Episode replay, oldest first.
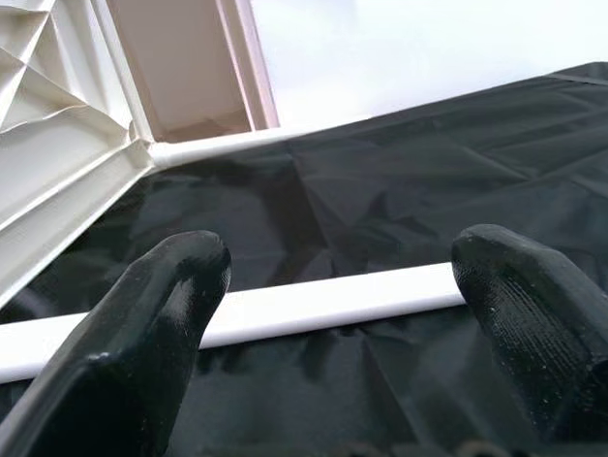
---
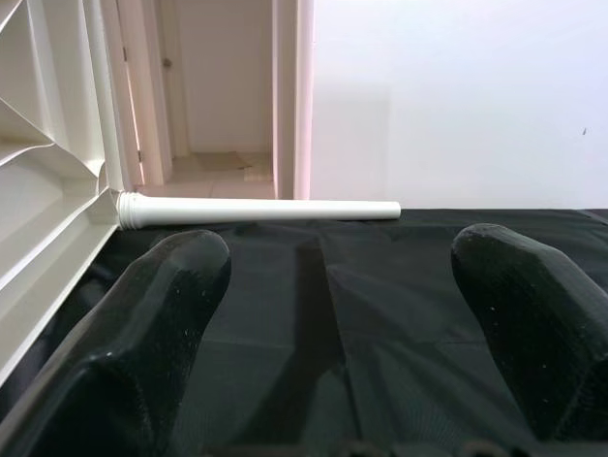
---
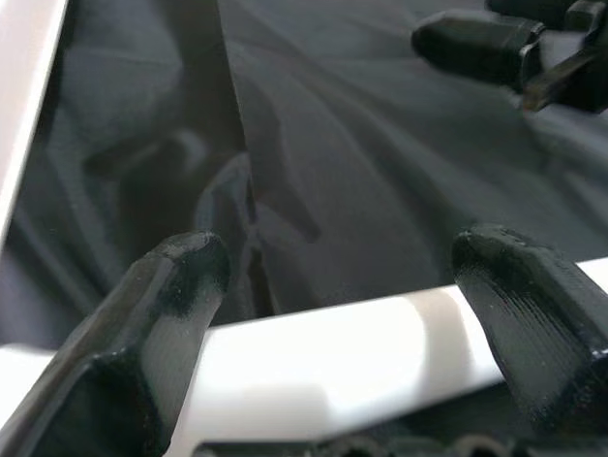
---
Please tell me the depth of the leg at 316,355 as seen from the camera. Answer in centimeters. 10.2
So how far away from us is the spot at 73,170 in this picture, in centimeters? 21.3
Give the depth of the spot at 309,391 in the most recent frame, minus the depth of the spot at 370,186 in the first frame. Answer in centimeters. -34.8
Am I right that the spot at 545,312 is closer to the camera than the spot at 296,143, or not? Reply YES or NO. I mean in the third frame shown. YES
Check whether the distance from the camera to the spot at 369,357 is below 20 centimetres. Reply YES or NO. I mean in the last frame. YES
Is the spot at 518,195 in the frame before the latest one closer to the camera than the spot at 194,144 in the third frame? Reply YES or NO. NO
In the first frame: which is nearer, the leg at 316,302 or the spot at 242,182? leg at 316,302
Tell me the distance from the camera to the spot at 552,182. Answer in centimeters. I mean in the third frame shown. 27.6
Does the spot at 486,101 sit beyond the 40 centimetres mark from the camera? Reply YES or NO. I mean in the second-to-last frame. YES
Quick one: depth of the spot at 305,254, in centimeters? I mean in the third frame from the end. 34.5
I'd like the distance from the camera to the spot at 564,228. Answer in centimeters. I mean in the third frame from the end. 32.8
